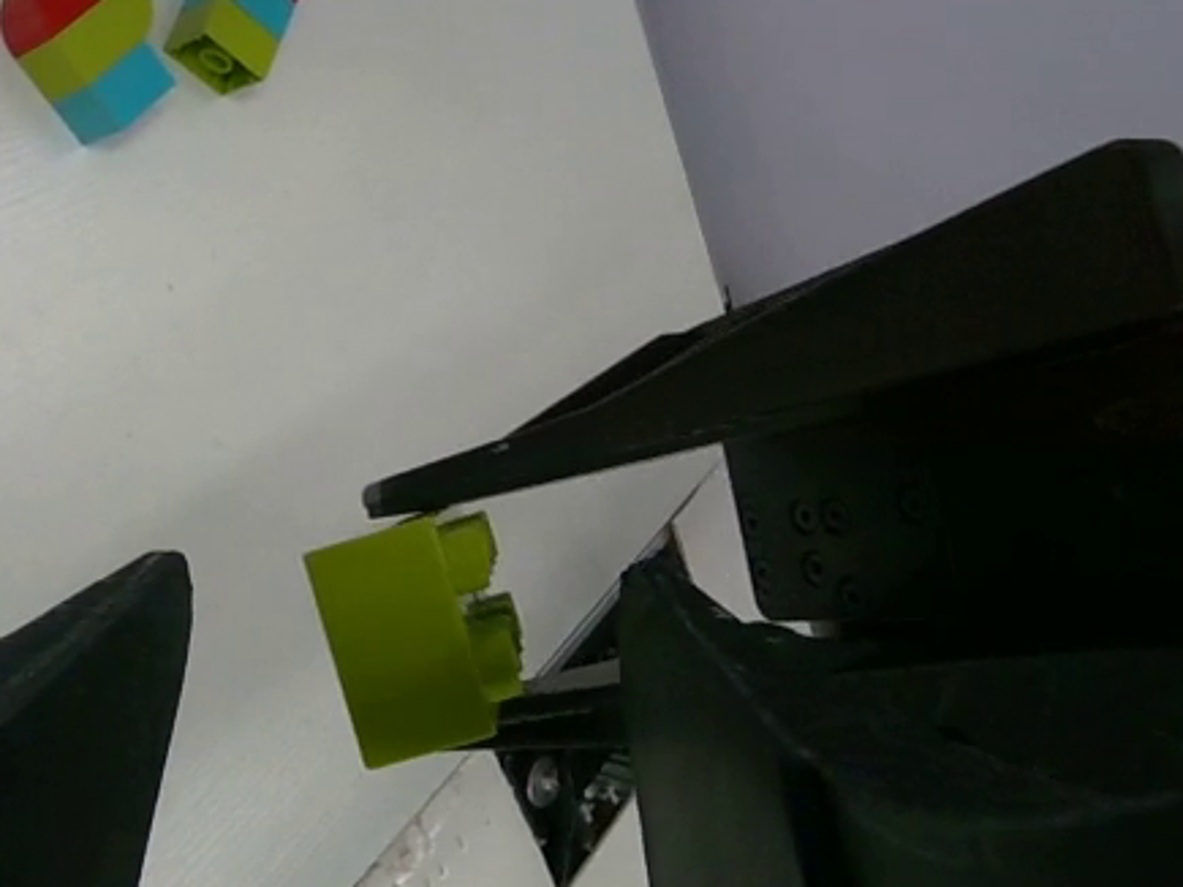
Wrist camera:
Not the length, the width: how wide is the lime green brick @ column 218, row 39? (in cm) Digits only. Answer: 3.9
